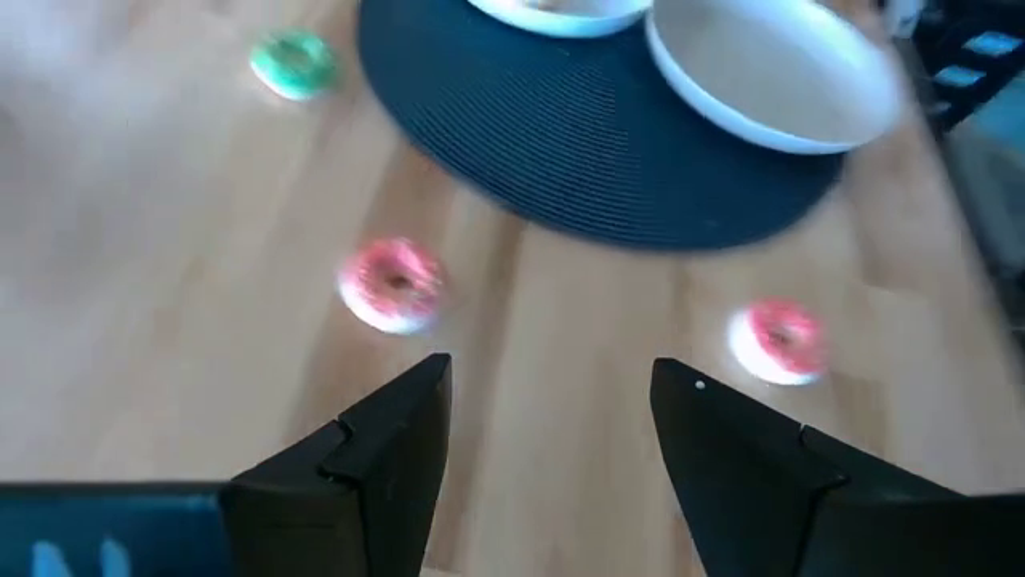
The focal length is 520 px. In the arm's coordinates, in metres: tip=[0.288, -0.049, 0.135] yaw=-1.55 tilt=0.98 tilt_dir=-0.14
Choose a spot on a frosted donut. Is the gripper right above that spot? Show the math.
Frosted donut: pixel (389, 279)
Where the gripper would land: (470, 520)
Error right in the picture: about -0.048 m
Error up in the picture: about 0.103 m
Picture right, in the arm's axes = (cos(yaw), sin(yaw)) = (cos(-1.55), sin(-1.55)) = (0.021, -1.000)
Picture up, in the arm's axes = (-sin(yaw), cos(yaw)) = (1.000, 0.021)
Move = error right * picture right + error up * picture up = -0.048 * (0.021, -1.000) + 0.103 * (1.000, 0.021) = (0.102, 0.050) m
Goal = tip + move = (0.288, -0.049) + (0.102, 0.050) = (0.390, 0.001) m
Distance to move = sqrt(0.102^2 + 0.050^2) = 0.114 m
Lined up (within 0.02 m)? 0.114 >= 0.02, so no
